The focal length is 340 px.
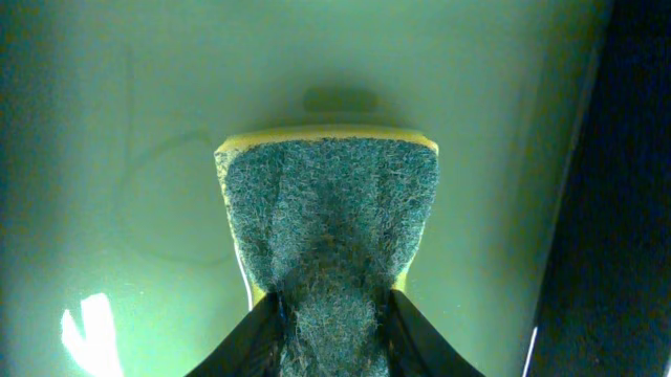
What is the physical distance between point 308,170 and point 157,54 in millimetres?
58

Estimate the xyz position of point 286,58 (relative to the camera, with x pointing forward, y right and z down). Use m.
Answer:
(0.097, -0.015, -0.037)

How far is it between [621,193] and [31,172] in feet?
0.54

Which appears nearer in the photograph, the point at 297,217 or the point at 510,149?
the point at 297,217

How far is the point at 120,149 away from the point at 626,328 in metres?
0.15

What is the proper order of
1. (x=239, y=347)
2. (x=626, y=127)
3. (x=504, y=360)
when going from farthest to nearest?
(x=504, y=360) > (x=626, y=127) > (x=239, y=347)

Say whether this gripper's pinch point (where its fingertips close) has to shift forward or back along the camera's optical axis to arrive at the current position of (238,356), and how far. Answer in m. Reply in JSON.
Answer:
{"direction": "back", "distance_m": 0.034}

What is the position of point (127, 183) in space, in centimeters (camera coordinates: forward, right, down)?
(10.2, -6.4, -0.2)

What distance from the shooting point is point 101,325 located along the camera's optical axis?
110mm

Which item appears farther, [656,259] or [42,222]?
[42,222]

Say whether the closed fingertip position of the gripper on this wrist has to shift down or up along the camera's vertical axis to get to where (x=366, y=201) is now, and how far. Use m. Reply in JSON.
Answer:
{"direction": "up", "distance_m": 0.031}

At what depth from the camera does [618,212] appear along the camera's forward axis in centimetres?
8.8

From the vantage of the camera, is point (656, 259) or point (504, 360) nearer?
point (656, 259)

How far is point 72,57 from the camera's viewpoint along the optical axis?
95 millimetres

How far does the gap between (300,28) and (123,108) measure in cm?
5.6

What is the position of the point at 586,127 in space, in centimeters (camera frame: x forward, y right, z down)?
(9.9, 7.3, -1.8)

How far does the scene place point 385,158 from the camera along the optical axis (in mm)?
80

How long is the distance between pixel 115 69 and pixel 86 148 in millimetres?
25

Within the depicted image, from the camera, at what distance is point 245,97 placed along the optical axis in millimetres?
98

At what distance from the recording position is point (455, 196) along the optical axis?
0.10 meters

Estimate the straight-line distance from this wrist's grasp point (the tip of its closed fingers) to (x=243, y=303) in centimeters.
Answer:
3.3

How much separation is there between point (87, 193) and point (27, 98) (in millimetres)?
31

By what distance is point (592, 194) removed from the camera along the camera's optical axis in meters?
0.09

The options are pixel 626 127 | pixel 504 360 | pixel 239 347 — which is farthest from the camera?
pixel 504 360

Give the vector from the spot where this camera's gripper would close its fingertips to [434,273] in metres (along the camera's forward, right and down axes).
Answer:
(0.014, 0.032, -0.006)

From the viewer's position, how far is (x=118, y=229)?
4.11 inches

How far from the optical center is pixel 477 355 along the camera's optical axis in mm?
115
